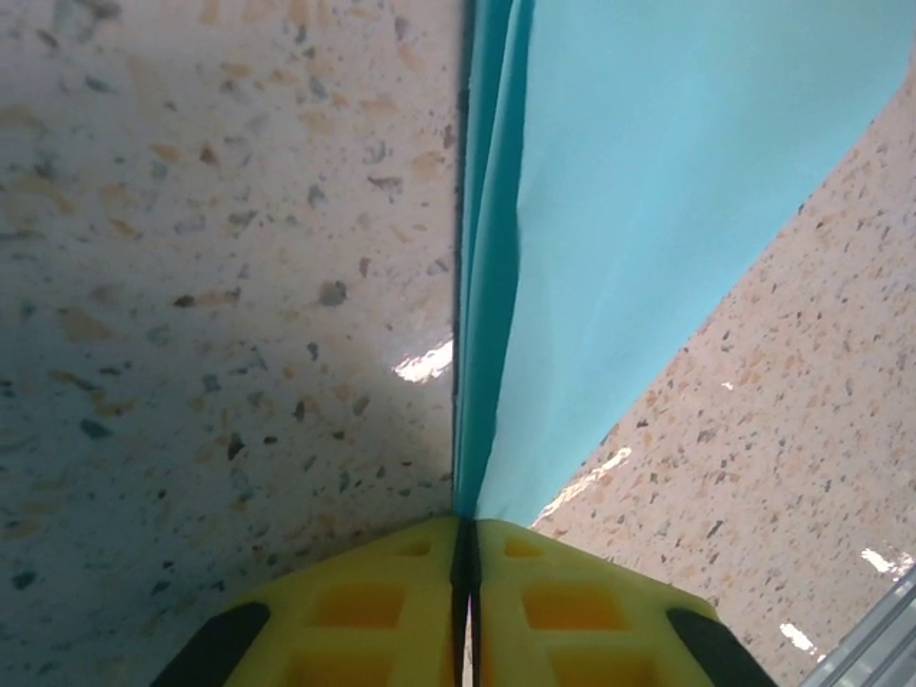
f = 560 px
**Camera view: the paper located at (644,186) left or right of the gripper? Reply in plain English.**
Horizontally, the paper located at (644,186) is offset from the gripper to the right.

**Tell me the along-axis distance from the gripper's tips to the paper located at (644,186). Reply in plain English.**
The along-axis distance from the fingertips to the paper located at (644,186) works out to 2.6 centimeters.

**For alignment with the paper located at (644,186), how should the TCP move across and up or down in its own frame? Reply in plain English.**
Aligning the claw with the paper located at (644,186) in the tool frame takes 2.9 centimeters to the right and 5.4 centimeters up.

